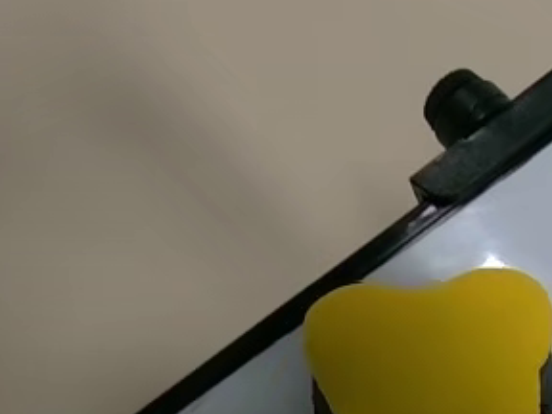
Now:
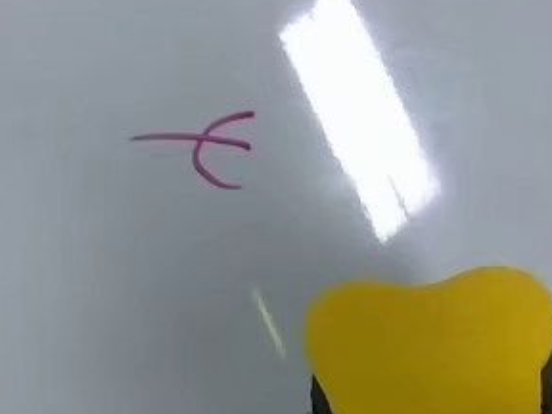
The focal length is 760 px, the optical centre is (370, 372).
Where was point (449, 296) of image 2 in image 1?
moved
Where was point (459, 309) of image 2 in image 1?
moved
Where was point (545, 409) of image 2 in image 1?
on the gripper
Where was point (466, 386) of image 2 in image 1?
moved
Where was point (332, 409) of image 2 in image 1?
on the gripper
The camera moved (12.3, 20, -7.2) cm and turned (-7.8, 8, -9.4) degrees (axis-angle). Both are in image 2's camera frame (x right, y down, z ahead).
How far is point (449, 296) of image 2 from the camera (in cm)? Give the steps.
In image 1: it moved, so can't triangulate
Depth by eye ≈ 10.1 cm
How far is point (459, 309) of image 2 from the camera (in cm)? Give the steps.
In image 1: it moved, so can't triangulate
Depth by eye ≈ 10.0 cm
